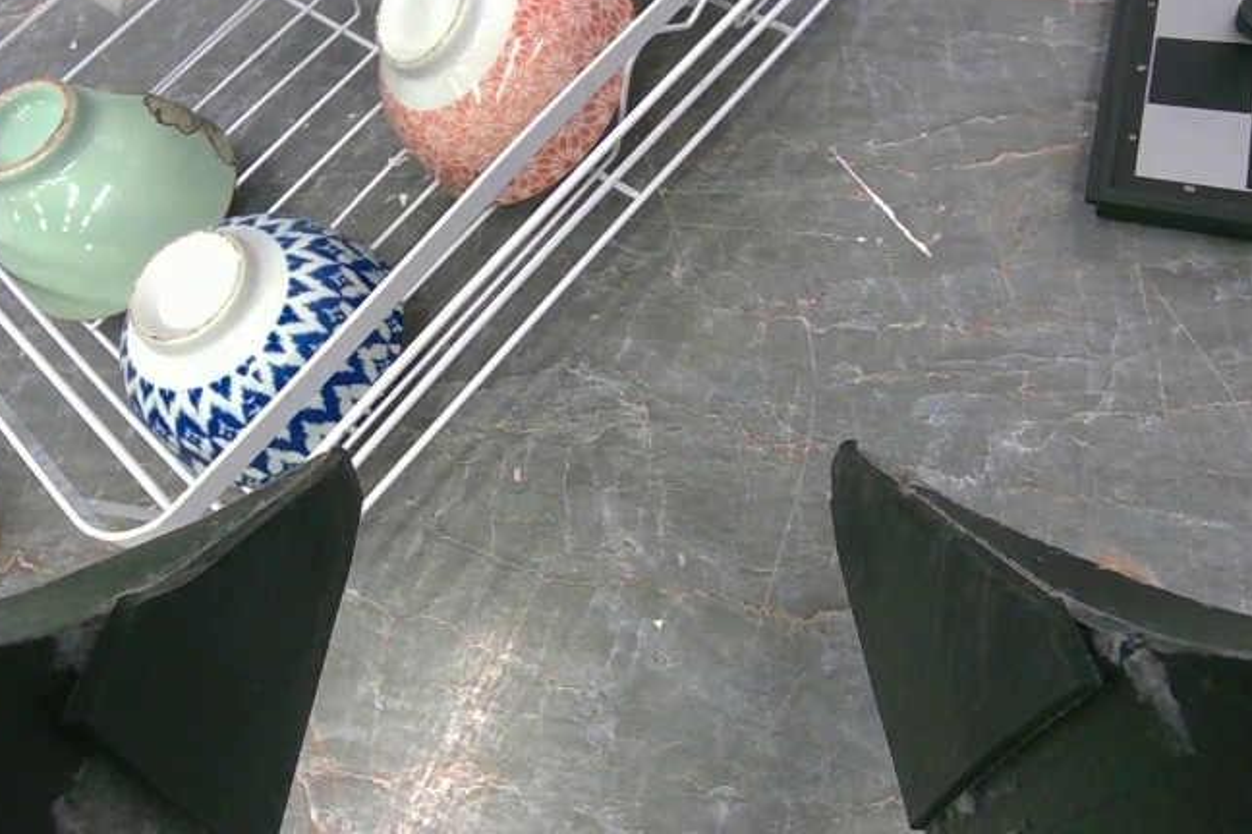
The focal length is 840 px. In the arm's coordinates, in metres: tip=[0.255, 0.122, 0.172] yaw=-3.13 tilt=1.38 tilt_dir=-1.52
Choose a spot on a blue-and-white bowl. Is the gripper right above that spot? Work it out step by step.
Blue-and-white bowl: pixel (248, 292)
Where the gripper would land: (688, 635)
Error right in the picture ≈ -0.144 m
Error up in the picture ≈ 0.110 m
Picture right, in the arm's axes = (cos(yaw), sin(yaw)) = (cos(-3.13), sin(-3.13)) = (-1.000, -0.012)
Picture up, in the arm's axes = (-sin(yaw), cos(yaw)) = (0.012, -1.000)
Move = error right * picture right + error up * picture up = -0.144 * (-1.000, -0.012) + 0.110 * (0.012, -1.000) = (0.145, -0.108) m
Target = tip + move = (0.255, 0.122) + (0.145, -0.108) = (0.400, 0.014) m
Length of the move = sqrt(0.145^2 + (-0.108)^2) = 0.181 m
Lined up (within 0.02 m)? 0.181 >= 0.02, so no
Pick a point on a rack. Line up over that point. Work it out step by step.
Rack: pixel (294, 22)
Where the gripper would land: (688, 635)
Error right in the picture ≈ -0.190 m
Error up in the picture ≈ 0.319 m
Picture right, in the arm's axes = (cos(yaw), sin(yaw)) = (cos(-3.13), sin(-3.13)) = (-1.000, -0.012)
Picture up, in the arm's axes = (-sin(yaw), cos(yaw)) = (0.012, -1.000)
Move = error right * picture right + error up * picture up = -0.190 * (-1.000, -0.012) + 0.319 * (0.012, -1.000) = (0.194, -0.317) m
Target = tip + move = (0.255, 0.122) + (0.194, -0.317) = (0.449, -0.195) m
Length of the move = sqrt(0.194^2 + (-0.317)^2) = 0.372 m
Already lined up (within 0.02 m)? 0.372 >= 0.02, so no
